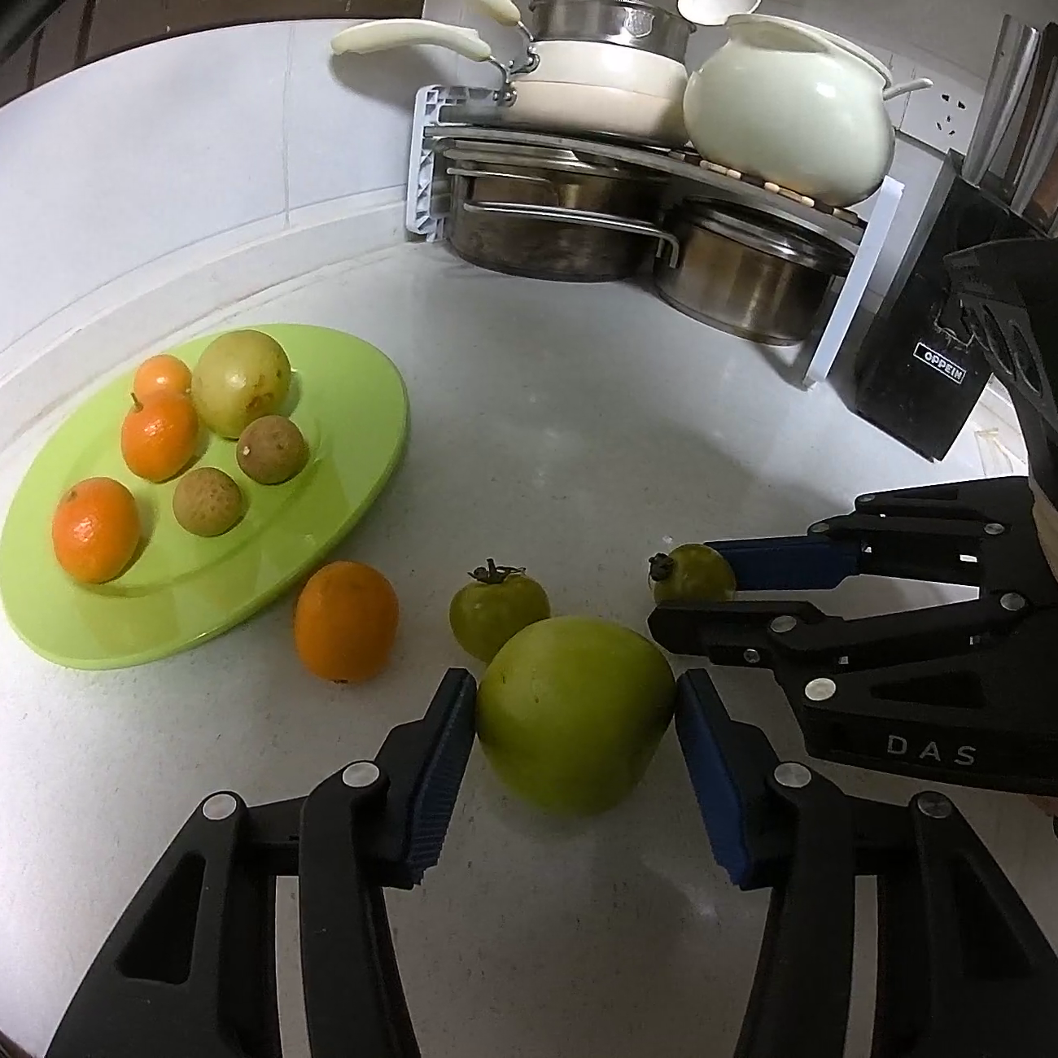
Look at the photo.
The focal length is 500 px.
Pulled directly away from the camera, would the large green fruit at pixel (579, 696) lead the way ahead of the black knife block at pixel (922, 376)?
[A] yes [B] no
[B] no
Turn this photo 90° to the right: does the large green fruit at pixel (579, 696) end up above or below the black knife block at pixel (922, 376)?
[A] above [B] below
[A] above
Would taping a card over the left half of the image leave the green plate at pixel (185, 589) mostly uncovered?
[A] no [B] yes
[A] no
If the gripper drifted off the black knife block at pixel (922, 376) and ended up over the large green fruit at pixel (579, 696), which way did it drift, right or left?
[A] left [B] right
[A] left
